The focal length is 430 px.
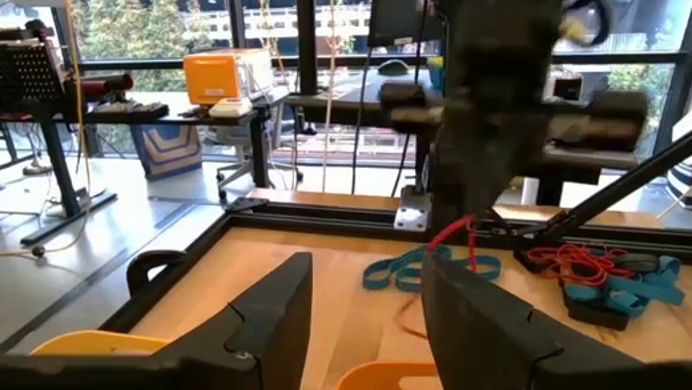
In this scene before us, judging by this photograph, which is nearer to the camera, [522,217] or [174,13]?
[522,217]

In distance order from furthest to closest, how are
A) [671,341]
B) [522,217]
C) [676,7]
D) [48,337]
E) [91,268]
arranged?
[676,7] > [91,268] > [48,337] > [522,217] > [671,341]

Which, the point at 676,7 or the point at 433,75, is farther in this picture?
the point at 676,7

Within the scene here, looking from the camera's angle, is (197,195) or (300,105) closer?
(300,105)

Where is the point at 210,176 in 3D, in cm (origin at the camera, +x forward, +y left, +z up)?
(341.9, 108.5, 14.9)

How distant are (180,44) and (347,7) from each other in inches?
56.94

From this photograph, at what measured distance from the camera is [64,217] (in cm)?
276.0

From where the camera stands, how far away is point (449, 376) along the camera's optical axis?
0.09 m

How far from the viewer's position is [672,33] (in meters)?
3.03

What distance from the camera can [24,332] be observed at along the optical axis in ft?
5.80

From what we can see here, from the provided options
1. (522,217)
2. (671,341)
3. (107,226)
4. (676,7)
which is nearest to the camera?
(671,341)

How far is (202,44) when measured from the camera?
342.3cm

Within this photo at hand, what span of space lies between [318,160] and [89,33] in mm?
2223

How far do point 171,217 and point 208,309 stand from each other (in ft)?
8.14

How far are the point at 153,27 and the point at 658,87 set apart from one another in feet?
12.59

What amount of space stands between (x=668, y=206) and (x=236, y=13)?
3.21 meters

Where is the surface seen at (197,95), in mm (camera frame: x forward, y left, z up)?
(2138, 747, 502)

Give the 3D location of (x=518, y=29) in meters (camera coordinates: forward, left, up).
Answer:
(0.269, -0.106, 0.102)

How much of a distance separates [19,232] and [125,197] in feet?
2.27

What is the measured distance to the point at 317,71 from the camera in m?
1.12

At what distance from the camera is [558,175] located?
33.66 inches

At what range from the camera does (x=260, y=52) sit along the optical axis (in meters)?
2.30

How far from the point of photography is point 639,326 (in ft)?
1.61
